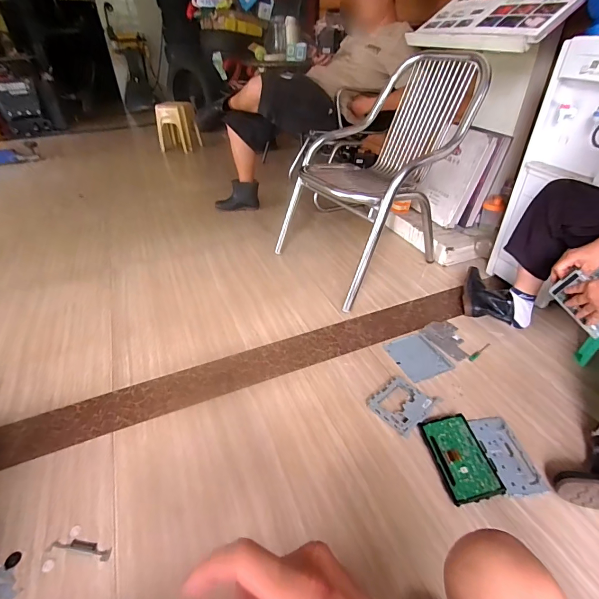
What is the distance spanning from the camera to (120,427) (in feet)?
3.190

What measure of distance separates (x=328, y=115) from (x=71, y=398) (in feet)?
4.945

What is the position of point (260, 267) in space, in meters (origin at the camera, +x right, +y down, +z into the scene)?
(-0.167, -0.137, 1.573)

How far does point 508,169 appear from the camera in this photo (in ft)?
4.837

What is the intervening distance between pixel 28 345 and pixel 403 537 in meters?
1.250

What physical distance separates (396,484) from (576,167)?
1028 mm

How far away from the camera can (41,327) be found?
129.5 centimetres

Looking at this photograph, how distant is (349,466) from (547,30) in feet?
4.246

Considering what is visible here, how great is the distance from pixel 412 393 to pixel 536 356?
0.431 metres

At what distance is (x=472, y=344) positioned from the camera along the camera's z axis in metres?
1.162

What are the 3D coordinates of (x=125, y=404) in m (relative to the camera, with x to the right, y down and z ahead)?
(-0.487, 0.295, 1.028)

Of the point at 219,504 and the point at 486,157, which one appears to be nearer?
the point at 219,504

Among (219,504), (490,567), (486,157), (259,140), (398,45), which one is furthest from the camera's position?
(259,140)

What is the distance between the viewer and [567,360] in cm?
110.5

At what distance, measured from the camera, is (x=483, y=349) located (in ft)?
3.756

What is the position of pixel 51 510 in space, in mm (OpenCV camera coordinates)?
(-543, 462, 805)

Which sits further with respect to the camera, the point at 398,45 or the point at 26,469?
the point at 398,45

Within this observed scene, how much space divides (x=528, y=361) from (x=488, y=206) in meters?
0.706

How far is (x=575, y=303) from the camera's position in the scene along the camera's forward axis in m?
0.851

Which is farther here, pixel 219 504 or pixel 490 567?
pixel 219 504

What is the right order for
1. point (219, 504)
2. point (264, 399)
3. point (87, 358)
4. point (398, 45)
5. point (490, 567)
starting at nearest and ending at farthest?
1. point (490, 567)
2. point (219, 504)
3. point (264, 399)
4. point (87, 358)
5. point (398, 45)

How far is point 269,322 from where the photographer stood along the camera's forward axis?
128.1 centimetres

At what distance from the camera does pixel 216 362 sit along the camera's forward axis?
1147 mm
